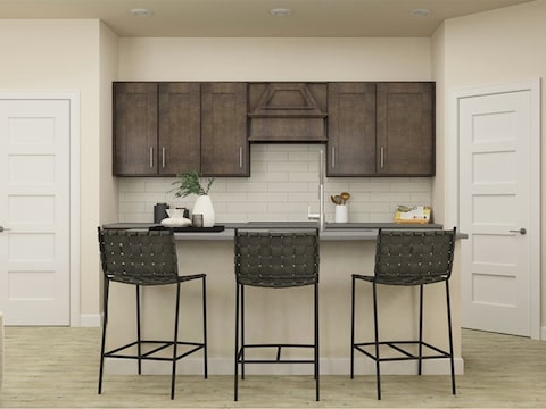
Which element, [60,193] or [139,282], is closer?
[139,282]

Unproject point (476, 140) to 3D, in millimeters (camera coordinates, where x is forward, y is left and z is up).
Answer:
(5894, -1813, 574)

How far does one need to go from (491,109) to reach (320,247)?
2412mm

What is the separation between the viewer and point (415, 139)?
21.4ft

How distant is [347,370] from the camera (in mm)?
4363

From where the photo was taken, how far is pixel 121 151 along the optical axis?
6.67 metres

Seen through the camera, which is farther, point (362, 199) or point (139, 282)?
point (362, 199)

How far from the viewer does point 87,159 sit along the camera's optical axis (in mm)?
6232

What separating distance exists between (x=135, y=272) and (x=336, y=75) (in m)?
3.68

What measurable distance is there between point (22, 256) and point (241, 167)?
221 cm

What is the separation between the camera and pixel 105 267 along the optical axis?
401 centimetres

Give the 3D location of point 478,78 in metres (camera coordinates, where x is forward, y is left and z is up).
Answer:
(5.88, -1.83, 1.12)

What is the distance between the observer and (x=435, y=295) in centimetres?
434

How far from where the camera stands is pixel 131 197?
697cm

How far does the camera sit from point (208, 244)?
4403 millimetres

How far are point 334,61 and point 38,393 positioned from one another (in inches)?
170

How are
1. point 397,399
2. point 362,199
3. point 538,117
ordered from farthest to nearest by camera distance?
point 362,199
point 538,117
point 397,399

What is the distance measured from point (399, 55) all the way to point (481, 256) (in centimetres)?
228

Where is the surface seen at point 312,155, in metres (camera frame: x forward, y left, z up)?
(6.92, -0.41, 0.51)

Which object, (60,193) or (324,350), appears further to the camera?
(60,193)

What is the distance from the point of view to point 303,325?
14.4 ft

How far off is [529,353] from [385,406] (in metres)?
1.79

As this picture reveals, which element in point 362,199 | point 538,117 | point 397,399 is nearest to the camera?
point 397,399
